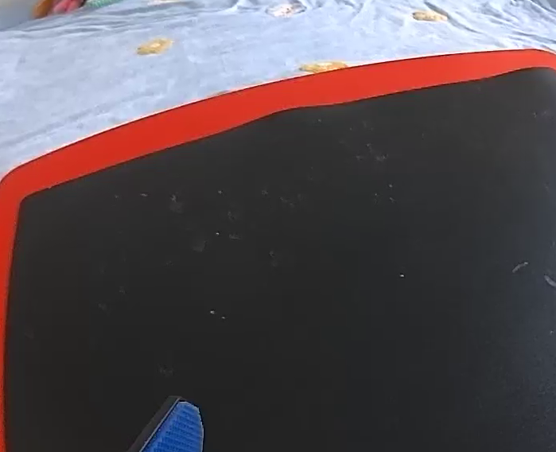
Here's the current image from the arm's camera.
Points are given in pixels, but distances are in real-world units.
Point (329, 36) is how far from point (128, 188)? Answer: Roughly 50.9 centimetres in a straight line.
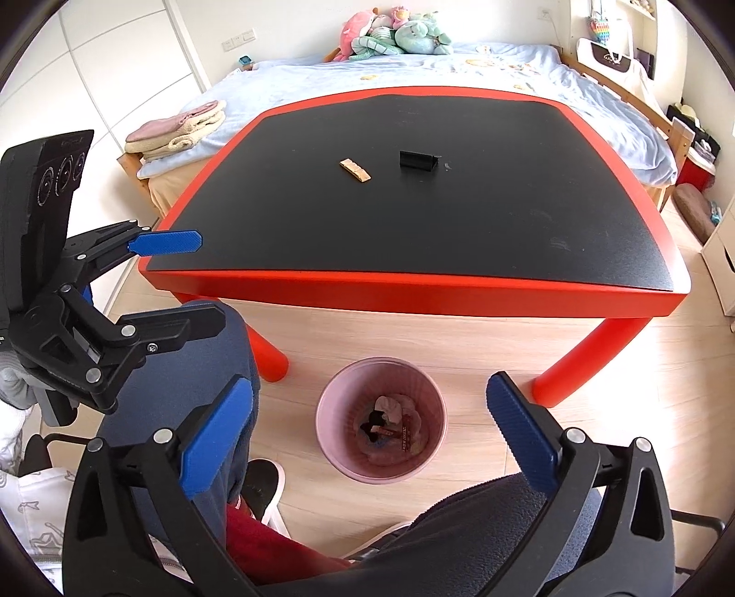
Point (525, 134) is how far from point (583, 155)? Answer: Roughly 9.2 centimetres in a straight line.
